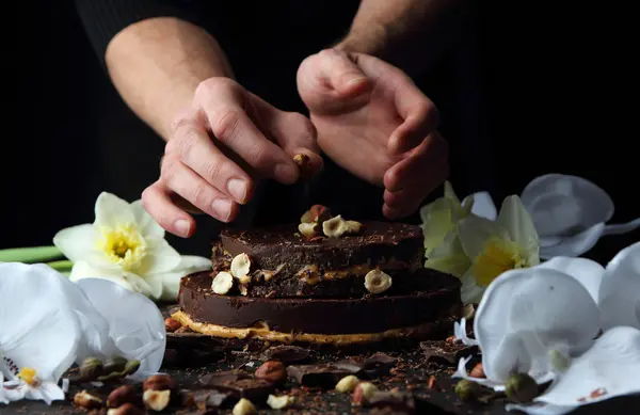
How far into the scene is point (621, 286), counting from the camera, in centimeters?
~74.1 cm
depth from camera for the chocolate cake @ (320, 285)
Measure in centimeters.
~81.3 cm
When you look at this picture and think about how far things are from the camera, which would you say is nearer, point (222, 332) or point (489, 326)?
point (489, 326)
